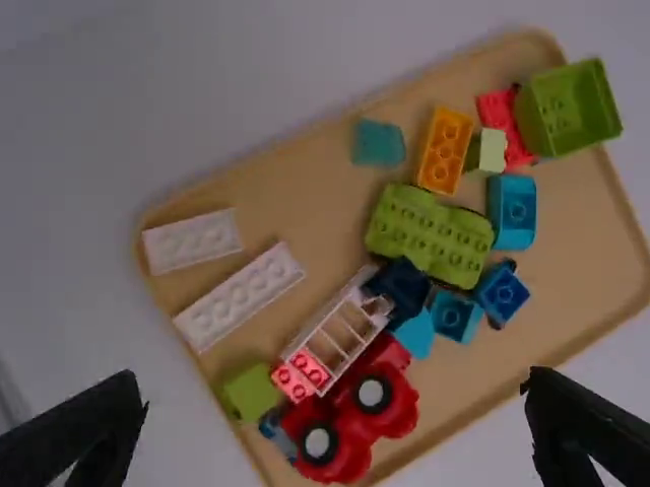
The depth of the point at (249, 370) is 290 millimetres.
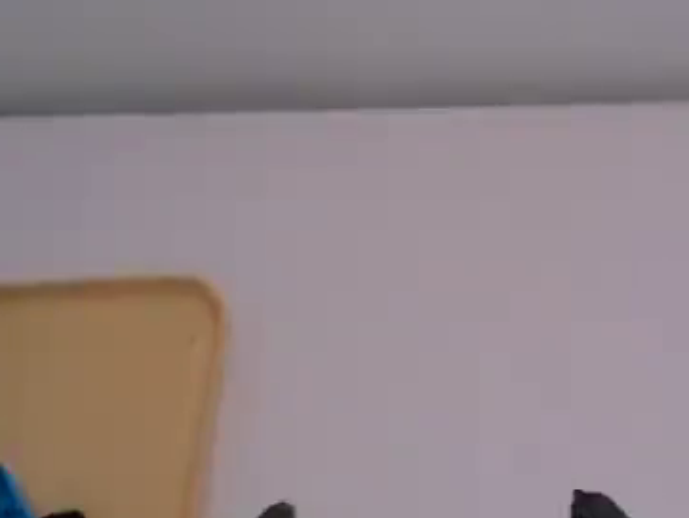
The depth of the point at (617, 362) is 363 millimetres.
